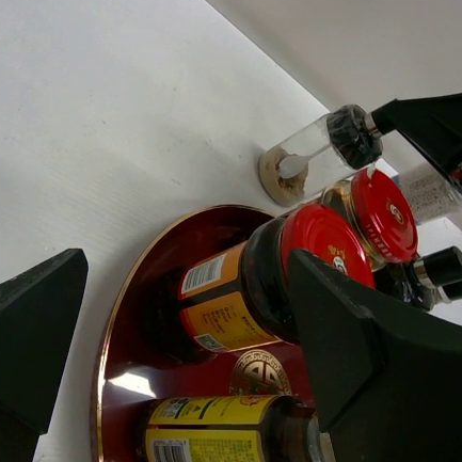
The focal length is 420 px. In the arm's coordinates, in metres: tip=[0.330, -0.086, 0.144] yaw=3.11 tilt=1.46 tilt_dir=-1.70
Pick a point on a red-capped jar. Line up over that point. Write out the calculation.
Red-capped jar: at (228, 304)
Going straight down, the gripper lands at: (38, 333)
Offset right in the picture ~ 0.064 m
Offset up in the picture ~ 0.007 m
Picture right, in the arm's axes = (cos(yaw), sin(yaw)) = (cos(3.11), sin(3.11)) = (-1.000, 0.032)
Picture up, in the arm's axes = (-sin(yaw), cos(yaw)) = (-0.032, -1.000)
Move = offset right * picture right + offset up * picture up = 0.064 * (-1.000, 0.032) + 0.007 * (-0.032, -1.000) = (-0.064, -0.005) m
Target = tip + move = (0.330, -0.086) + (-0.064, -0.005) = (0.266, -0.091) m
Length of the move = sqrt((-0.064)**2 + (-0.005)**2) = 0.064 m
Lined up to begin with (within 0.02 m)? 0.064 >= 0.02, so no
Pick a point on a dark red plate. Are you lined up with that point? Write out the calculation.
Dark red plate: at (273, 368)
Going straight down, the gripper lands at: (38, 333)
Offset right in the picture ~ 0.193 m
Offset up in the picture ~ 0.003 m
Picture right, in the arm's axes = (cos(yaw), sin(yaw)) = (cos(3.11), sin(3.11)) = (-1.000, 0.032)
Picture up, in the arm's axes = (-sin(yaw), cos(yaw)) = (-0.032, -1.000)
Move = offset right * picture right + offset up * picture up = 0.193 * (-1.000, 0.032) + 0.003 * (-0.032, -1.000) = (-0.193, 0.003) m
Target = tip + move = (0.330, -0.086) + (-0.193, 0.003) = (0.137, -0.083) m
Length of the move = sqrt((-0.193)**2 + 0.003**2) = 0.193 m
Lined up (within 0.02 m)? 0.193 >= 0.02, so no
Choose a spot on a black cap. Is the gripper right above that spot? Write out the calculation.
Black cap: at (446, 267)
Going straight down, the gripper lands at: (38, 333)
Offset right in the picture ~ 0.231 m
Offset up in the picture ~ 0.057 m
Picture right, in the arm's axes = (cos(yaw), sin(yaw)) = (cos(3.11), sin(3.11)) = (-1.000, 0.032)
Picture up, in the arm's axes = (-sin(yaw), cos(yaw)) = (-0.032, -1.000)
Move = offset right * picture right + offset up * picture up = 0.231 * (-1.000, 0.032) + 0.057 * (-0.032, -1.000) = (-0.233, -0.050) m
Target = tip + move = (0.330, -0.086) + (-0.233, -0.050) = (0.097, -0.136) m
Length of the move = sqrt((-0.233)**2 + (-0.050)**2) = 0.238 m
Lined up (within 0.02 m)? 0.238 >= 0.02, so no
